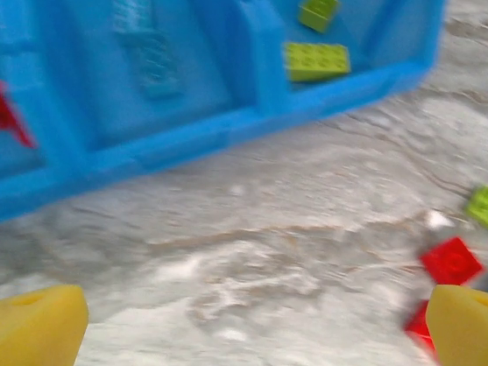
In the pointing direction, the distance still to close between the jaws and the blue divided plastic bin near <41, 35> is 176 millimeters.
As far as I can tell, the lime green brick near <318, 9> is 364 millimeters from the camera.
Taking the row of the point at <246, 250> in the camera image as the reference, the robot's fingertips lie below it.
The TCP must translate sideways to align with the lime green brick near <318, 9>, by 66 millimeters to the right.
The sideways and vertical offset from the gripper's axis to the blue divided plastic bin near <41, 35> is 144 millimeters to the left and 58 millimeters up.
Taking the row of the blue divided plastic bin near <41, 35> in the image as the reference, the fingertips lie below it.
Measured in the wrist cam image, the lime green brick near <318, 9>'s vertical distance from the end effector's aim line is 75 millimeters up.
